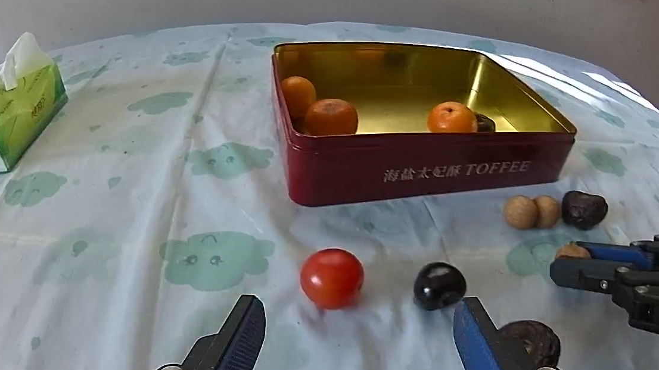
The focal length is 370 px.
> If the photo were rotated 180 degrees, would the red tomato at <330, 274> be to the left or right of the dark wrinkled fruit at <582, 209>?
A) right B) left
A
> If the red tomato at <330, 274> and the dark wrinkled fruit at <582, 209> were accidentally swapped, on which side of the red tomato at <330, 274> would the dark wrinkled fruit at <582, 209> then be, right or left?
A) right B) left
B
